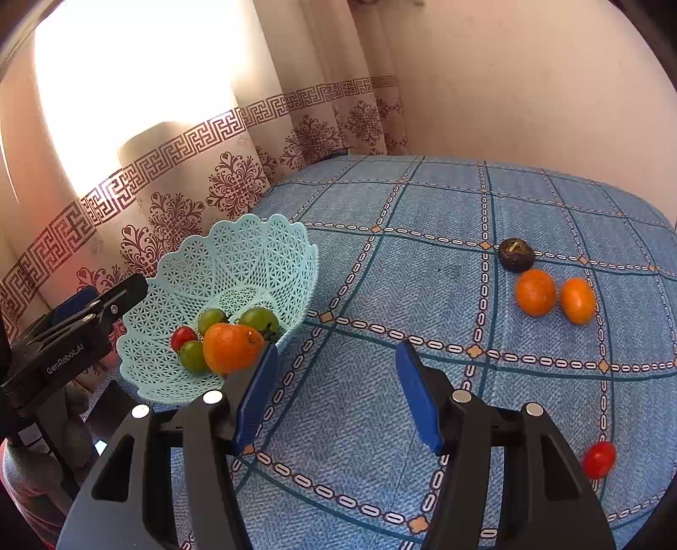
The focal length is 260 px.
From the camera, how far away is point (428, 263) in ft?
0.806

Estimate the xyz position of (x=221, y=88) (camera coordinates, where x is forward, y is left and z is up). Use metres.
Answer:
(0.328, 0.197, 0.328)

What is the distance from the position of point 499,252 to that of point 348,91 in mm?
659

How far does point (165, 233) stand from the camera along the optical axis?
1.240 feet

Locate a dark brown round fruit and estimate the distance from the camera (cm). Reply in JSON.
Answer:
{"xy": [515, 254], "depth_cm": 20.2}

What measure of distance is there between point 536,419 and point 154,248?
1.283 feet

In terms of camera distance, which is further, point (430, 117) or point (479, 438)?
point (430, 117)

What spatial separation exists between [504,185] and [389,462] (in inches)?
15.65

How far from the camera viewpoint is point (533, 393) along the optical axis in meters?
0.131

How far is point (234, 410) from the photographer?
70 millimetres

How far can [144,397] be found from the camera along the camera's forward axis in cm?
13.1

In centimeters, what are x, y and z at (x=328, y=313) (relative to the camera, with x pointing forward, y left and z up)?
(22.9, 0.6, -3.0)

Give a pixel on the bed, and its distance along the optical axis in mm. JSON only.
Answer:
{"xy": [423, 212], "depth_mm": 305}

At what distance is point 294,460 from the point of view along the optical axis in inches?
5.59

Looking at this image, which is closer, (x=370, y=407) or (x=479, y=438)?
(x=479, y=438)

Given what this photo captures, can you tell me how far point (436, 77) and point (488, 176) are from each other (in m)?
0.742

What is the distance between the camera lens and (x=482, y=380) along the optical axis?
151mm

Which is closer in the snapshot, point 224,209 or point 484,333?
point 484,333

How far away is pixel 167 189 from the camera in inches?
14.55
